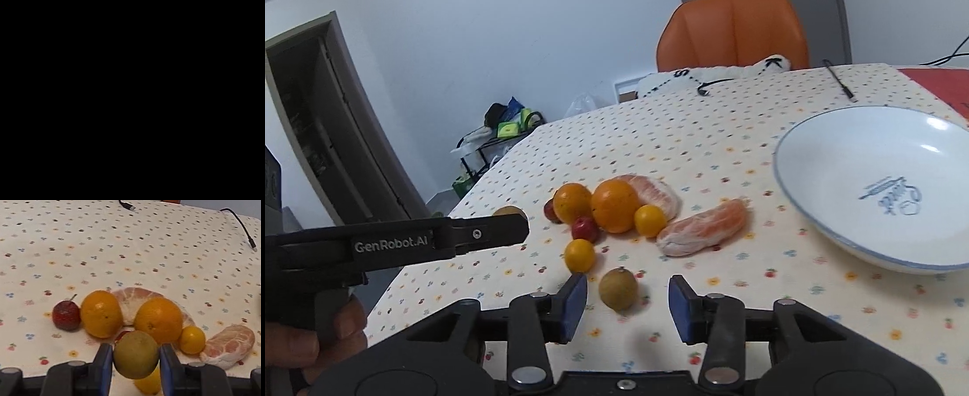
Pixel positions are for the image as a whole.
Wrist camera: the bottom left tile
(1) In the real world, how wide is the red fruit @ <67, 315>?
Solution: 24 millimetres
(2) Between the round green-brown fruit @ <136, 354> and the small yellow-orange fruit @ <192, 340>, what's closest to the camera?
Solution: the round green-brown fruit
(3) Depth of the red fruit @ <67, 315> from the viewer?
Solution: 246 millimetres
